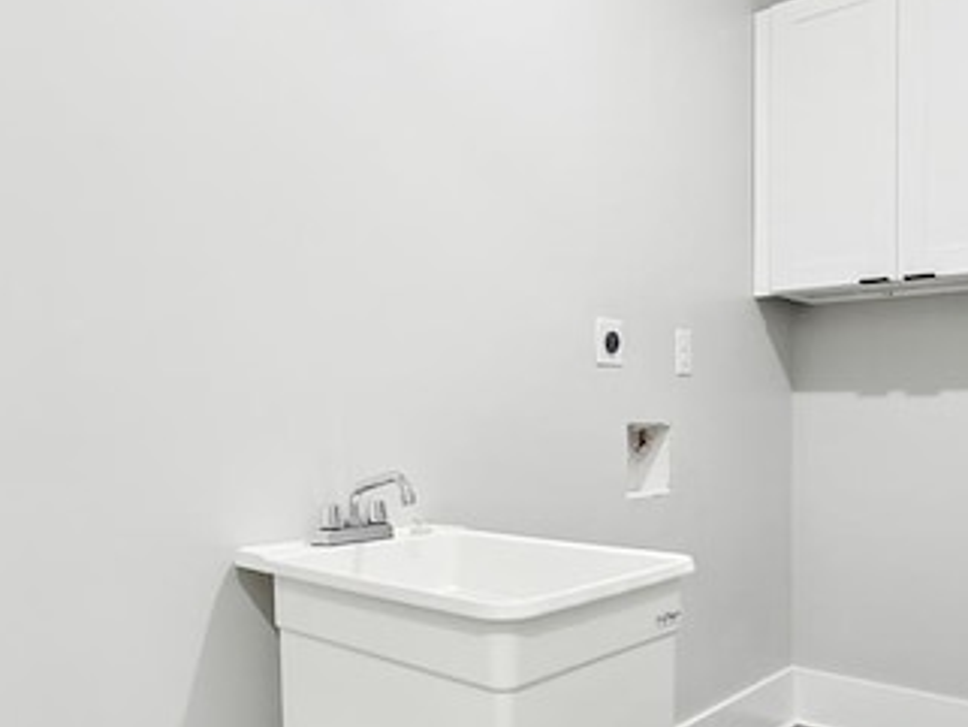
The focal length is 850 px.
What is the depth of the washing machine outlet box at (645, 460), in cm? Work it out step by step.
Opposite edges: (646, 422), (646, 498)
Real span ≈ 20.9 cm
Apparent span = 498 − 422 = 76 px
Depth = focal length × real span ÷ apparent span = 850 × 20.9 ÷ 76 = 233.8 cm
